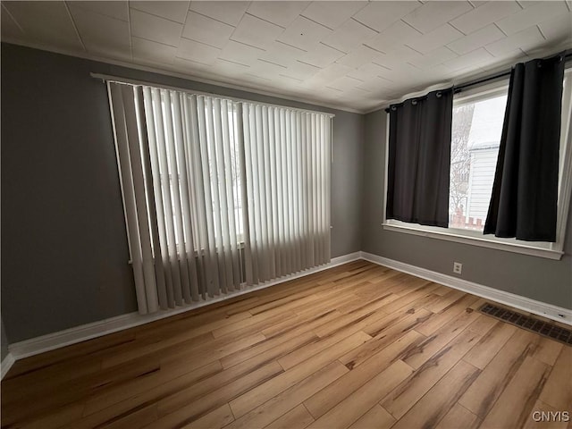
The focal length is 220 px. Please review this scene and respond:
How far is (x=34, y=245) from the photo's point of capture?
1.73 meters

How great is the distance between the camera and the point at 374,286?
278 centimetres

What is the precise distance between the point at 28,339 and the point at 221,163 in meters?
2.13

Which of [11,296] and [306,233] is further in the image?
[306,233]

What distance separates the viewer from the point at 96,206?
6.27ft

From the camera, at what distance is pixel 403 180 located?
302cm

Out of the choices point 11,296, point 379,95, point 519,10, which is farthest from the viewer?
point 379,95

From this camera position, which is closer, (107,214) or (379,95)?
(107,214)

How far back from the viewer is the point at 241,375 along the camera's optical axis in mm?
1533

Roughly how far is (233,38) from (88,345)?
9.06ft

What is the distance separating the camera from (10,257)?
1.66 meters

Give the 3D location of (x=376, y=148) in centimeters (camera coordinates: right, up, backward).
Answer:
(142, 103, -345)

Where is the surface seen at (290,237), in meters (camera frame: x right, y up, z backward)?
(0.05, -0.30, -2.93)

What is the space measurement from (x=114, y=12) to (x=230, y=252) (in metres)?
2.08

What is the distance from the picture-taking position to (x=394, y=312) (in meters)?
2.21

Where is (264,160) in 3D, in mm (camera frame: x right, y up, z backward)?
(-258, 637, -2596)

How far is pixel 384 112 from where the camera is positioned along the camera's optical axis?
10.7 ft

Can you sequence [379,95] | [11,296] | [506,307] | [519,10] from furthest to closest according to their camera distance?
[379,95]
[506,307]
[11,296]
[519,10]

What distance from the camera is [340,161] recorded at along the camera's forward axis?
3396 millimetres

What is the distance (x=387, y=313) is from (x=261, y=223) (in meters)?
1.64

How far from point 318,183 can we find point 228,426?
2599mm

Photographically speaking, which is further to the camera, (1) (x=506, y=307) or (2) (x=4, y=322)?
(1) (x=506, y=307)

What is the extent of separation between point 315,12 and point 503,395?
2645mm
